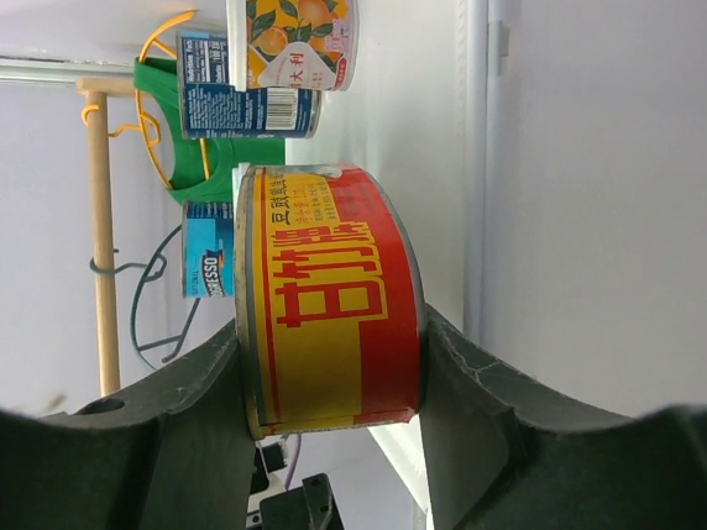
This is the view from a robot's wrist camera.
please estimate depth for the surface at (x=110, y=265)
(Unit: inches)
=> about 28.2 in
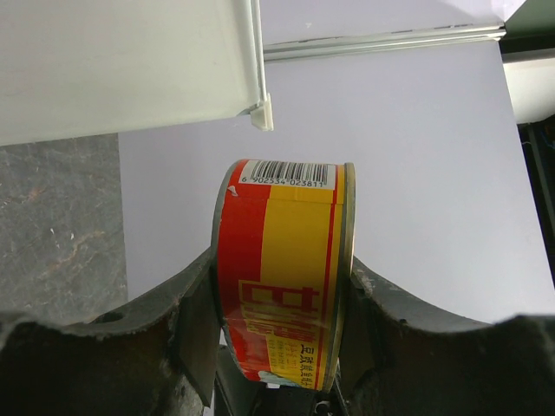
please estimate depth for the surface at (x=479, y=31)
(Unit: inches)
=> about 31.5 in
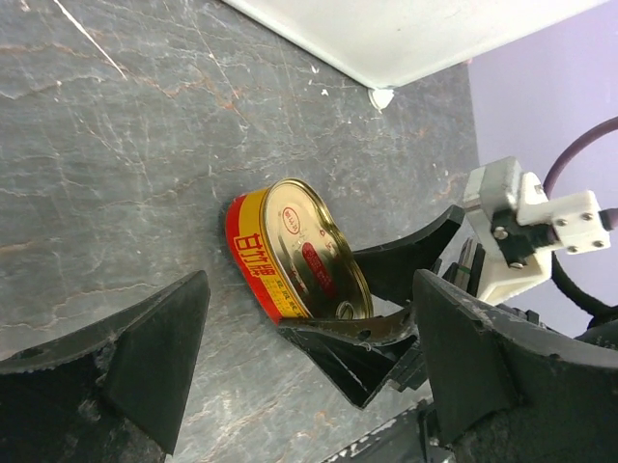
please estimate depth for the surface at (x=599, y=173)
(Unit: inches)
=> about 26.2 in
